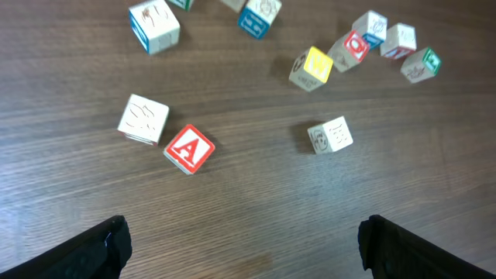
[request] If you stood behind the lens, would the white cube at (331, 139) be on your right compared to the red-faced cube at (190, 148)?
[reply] yes
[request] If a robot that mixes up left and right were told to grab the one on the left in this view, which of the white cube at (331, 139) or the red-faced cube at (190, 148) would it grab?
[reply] the white cube
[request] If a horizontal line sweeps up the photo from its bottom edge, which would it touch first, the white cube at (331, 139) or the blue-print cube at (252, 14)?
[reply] the white cube
